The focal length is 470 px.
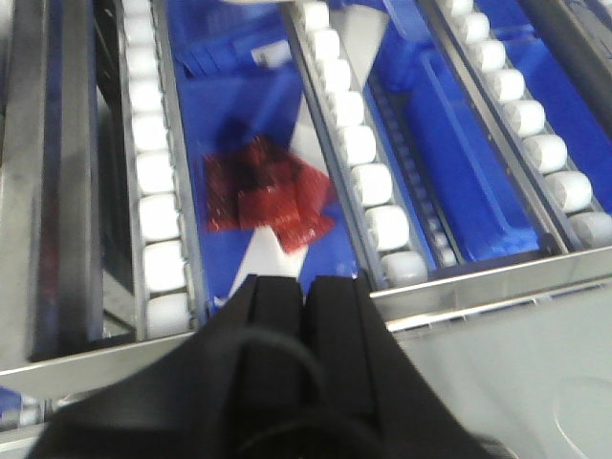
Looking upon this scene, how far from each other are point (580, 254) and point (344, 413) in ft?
1.009

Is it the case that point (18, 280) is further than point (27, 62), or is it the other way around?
point (27, 62)

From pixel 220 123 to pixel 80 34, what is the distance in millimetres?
564

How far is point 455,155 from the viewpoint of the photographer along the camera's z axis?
33.69 inches

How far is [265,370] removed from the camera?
85 mm

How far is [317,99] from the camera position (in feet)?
1.272

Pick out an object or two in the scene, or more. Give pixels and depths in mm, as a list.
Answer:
- steel rail (478, 286): 314 mm

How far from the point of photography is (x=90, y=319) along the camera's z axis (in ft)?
0.975

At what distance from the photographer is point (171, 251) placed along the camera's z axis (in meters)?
0.309

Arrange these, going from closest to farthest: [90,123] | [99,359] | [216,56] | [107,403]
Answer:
[107,403], [99,359], [90,123], [216,56]

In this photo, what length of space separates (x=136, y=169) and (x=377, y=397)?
0.983 feet

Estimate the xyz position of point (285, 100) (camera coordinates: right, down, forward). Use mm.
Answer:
(-13, -217, 953)

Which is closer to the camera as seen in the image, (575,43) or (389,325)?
(389,325)

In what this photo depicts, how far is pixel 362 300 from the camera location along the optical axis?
113mm

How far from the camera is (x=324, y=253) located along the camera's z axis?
0.861 m

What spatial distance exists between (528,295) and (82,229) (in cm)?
30.5

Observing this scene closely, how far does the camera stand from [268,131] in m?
0.990

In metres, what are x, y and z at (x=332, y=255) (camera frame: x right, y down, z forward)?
(0.073, 0.084, 0.864)
